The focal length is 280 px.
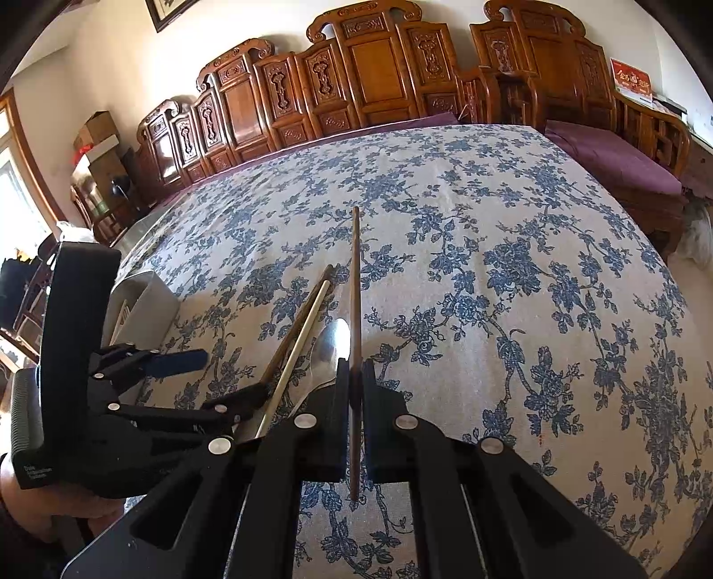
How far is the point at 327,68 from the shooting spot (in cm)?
89.2

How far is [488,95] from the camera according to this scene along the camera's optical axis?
0.452m

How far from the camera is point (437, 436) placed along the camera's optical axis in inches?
2.82

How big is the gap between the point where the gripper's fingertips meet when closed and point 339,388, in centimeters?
3.3

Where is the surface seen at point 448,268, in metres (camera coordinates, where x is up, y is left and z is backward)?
(0.026, -0.076, -0.212)

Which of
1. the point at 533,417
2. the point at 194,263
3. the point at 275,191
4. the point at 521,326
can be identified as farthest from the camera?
the point at 275,191

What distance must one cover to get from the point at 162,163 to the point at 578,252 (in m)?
2.103

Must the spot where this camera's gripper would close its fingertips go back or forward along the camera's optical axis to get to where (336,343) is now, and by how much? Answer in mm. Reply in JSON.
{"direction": "forward", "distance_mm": 64}

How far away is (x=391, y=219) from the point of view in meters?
0.279

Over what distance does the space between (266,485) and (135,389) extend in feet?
0.856

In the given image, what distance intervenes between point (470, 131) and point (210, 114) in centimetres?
141.7

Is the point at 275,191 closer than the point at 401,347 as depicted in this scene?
No

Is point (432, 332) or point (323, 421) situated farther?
point (432, 332)

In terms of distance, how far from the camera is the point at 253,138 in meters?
1.168

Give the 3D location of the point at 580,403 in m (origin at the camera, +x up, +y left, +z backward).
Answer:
(-0.061, -0.134, -0.113)

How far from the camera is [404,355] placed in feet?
0.569

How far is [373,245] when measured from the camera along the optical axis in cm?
25.7

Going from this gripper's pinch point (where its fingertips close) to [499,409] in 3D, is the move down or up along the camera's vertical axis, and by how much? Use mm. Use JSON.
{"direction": "down", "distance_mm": 25}

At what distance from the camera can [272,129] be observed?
3.686ft

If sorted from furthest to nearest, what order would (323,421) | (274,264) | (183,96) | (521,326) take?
(183,96) → (274,264) → (521,326) → (323,421)

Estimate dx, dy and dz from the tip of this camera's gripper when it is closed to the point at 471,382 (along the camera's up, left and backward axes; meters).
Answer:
(-0.012, -0.068, -0.018)

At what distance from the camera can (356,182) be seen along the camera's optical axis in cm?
36.5

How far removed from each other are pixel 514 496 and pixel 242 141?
1.579 m

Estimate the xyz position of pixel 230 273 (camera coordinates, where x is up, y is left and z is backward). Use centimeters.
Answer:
(3.1, 14.4, -29.6)

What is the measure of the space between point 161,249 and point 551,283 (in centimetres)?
62.2

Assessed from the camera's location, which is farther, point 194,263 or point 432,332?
point 194,263

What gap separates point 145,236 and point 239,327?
1.972 feet
